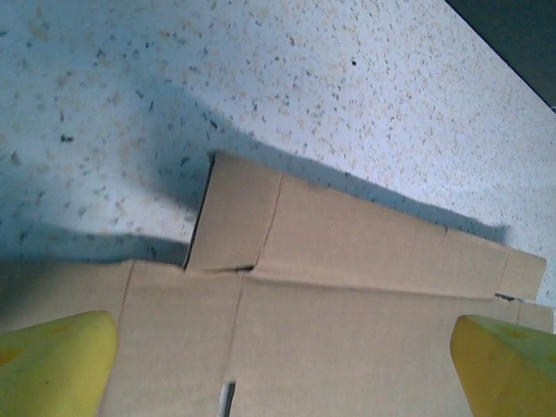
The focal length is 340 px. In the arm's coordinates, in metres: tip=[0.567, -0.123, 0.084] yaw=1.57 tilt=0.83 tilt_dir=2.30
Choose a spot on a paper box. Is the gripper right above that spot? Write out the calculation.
Paper box: at (347, 261)
Spot straight below the gripper: (192, 294)
Gap right in the image ≈ 0.093 m
Gap up in the image ≈ 0.008 m
Image right, in the arm's axes = (cos(yaw), sin(yaw)) = (cos(1.57), sin(1.57)) = (0.001, 1.000)
Image up, in the arm's axes = (-sin(yaw), cos(yaw)) = (-1.000, 0.001)
Move = gap right × image right + gap up × image up = 0.093 × (0.001, 1.000) + 0.008 × (-1.000, 0.001) = (-0.008, 0.093) m
Goal = tip + move = (0.567, -0.123) + (-0.008, 0.093) = (0.559, -0.030) m
Length of the move = √((-0.008)² + 0.093²) = 0.093 m
Lined up (within 0.02 m)? 0.093 ≥ 0.02, so no
